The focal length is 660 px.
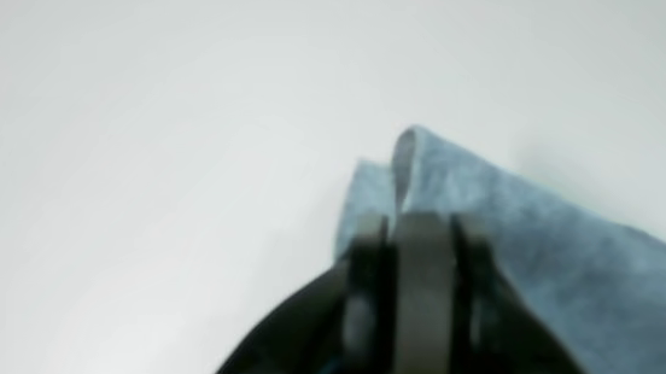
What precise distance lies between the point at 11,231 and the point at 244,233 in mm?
77

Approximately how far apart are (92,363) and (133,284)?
0.094 feet

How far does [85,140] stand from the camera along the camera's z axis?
0.237m

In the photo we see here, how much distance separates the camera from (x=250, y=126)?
23.2 centimetres

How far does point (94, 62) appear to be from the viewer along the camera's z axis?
0.804 feet

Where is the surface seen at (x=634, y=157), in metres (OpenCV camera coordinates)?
(0.101, -0.010, 0.212)

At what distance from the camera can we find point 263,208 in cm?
22.3

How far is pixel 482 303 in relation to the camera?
0.093 m

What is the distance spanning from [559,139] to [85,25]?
6.55 inches

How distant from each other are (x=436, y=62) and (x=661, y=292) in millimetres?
106

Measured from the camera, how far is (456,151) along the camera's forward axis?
212mm

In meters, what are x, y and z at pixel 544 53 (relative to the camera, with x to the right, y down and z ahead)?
(0.073, -0.045, 0.226)

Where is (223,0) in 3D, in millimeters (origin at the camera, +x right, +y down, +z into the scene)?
(-36, -62, 245)

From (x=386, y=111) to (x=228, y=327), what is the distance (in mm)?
89

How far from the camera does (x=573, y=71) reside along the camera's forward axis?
0.223 metres

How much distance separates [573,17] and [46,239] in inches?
7.56

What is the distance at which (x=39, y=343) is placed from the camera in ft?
0.724

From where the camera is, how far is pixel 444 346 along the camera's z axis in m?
0.090
